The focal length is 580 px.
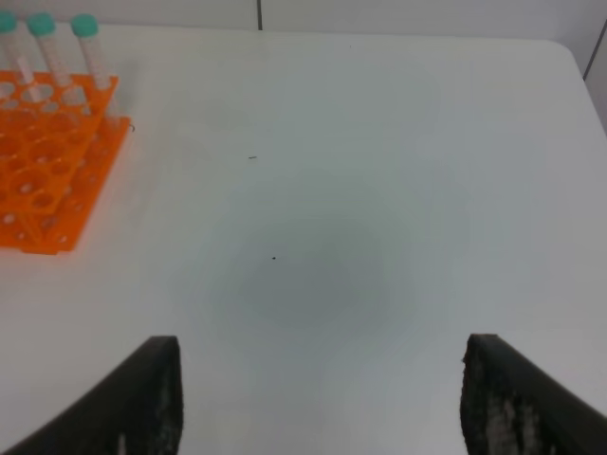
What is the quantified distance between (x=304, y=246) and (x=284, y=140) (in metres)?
0.133

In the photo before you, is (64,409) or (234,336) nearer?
(64,409)

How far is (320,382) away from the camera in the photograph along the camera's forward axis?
387 millimetres

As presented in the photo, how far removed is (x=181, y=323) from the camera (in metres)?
0.415

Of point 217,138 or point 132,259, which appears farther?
point 217,138

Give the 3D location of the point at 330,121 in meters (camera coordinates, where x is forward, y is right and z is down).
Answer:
(0.569, 0.025, -0.105)

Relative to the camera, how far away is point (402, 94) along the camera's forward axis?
23.69 inches

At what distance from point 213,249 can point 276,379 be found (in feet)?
0.405

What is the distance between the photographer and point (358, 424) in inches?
14.52

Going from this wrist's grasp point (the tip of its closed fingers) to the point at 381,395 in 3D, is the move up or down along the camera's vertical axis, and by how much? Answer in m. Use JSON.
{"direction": "down", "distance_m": 0.080}

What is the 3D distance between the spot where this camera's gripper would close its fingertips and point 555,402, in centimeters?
4.5

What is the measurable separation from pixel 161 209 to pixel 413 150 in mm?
237

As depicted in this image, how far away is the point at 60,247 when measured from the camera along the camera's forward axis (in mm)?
452

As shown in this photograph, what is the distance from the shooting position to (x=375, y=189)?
1.665 ft

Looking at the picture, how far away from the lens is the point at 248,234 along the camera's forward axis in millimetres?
471

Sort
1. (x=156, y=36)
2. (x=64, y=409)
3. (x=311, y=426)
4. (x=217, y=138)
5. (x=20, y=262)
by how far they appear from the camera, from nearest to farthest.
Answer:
(x=64, y=409) → (x=311, y=426) → (x=20, y=262) → (x=217, y=138) → (x=156, y=36)

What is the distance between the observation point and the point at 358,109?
58.3 cm

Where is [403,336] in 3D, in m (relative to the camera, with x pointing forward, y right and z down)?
(0.410, 0.069, 0.077)

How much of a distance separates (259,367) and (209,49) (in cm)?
39.7

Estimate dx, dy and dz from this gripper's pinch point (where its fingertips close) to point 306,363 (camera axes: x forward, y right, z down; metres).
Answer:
(0.275, -0.002, 0.063)

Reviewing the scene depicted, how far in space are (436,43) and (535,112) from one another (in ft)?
0.493

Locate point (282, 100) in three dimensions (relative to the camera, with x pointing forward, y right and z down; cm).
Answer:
(59.1, -2.4, -13.0)

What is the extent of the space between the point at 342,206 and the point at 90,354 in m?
0.396

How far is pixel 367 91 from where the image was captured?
1.979 ft

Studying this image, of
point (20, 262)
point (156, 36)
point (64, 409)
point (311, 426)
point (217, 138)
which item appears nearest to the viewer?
point (64, 409)

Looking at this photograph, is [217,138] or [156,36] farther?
[156,36]

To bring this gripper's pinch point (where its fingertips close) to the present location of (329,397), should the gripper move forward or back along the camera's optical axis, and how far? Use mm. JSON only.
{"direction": "forward", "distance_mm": 260}
